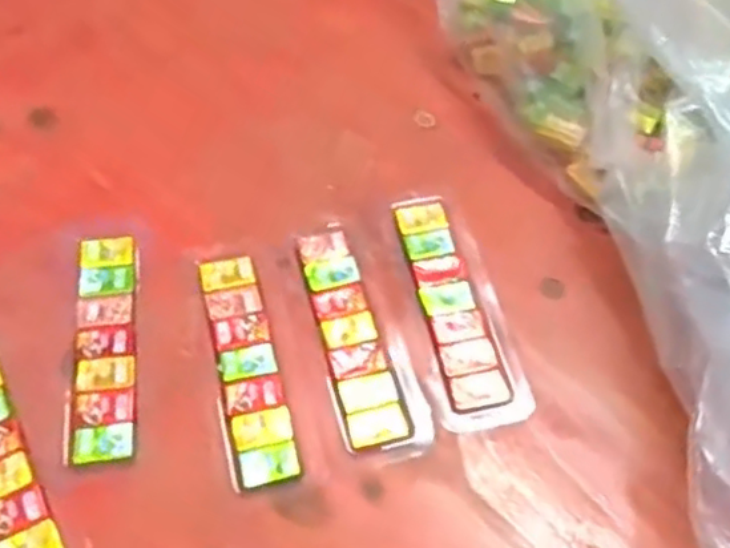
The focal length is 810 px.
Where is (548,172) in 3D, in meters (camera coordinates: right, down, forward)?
(0.103, -0.057, 0.453)

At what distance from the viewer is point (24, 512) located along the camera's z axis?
0.348 meters

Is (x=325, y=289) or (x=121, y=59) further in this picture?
(x=121, y=59)

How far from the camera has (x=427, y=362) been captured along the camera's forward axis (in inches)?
15.35

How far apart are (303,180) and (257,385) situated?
0.436ft

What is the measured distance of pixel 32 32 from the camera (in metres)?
0.528

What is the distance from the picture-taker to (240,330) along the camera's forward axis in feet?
1.307

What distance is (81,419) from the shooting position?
0.370 m

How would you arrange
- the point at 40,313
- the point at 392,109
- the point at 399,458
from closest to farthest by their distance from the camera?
1. the point at 399,458
2. the point at 40,313
3. the point at 392,109

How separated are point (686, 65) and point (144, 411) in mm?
293

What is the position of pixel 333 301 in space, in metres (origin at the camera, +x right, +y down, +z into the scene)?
(-0.016, 0.014, 0.408)

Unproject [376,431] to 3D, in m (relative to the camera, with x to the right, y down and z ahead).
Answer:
(0.006, 0.072, 0.371)

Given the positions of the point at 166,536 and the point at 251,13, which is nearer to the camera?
the point at 166,536

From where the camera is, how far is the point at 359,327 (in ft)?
1.311

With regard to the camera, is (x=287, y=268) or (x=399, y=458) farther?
(x=287, y=268)

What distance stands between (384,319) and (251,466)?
96 millimetres

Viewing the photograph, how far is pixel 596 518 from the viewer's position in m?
0.358

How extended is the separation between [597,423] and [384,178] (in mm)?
177

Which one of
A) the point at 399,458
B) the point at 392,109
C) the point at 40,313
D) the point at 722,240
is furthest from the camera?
the point at 392,109

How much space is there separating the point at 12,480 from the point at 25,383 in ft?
0.150

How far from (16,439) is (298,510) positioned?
128 mm

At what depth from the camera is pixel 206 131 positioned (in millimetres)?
488

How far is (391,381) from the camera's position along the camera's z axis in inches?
15.18
